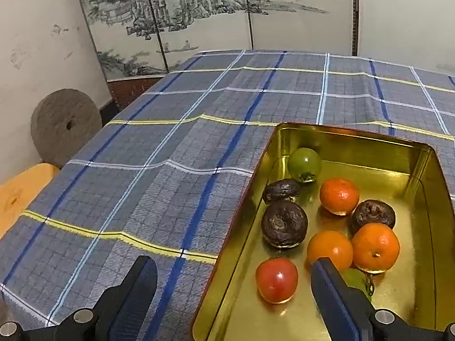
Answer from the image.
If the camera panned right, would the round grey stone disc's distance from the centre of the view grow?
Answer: yes
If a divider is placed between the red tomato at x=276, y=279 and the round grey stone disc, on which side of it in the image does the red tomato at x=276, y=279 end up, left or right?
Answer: right
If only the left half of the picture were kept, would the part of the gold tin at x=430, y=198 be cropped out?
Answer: yes
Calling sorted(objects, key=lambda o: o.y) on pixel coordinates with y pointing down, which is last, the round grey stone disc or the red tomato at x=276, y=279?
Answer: the red tomato
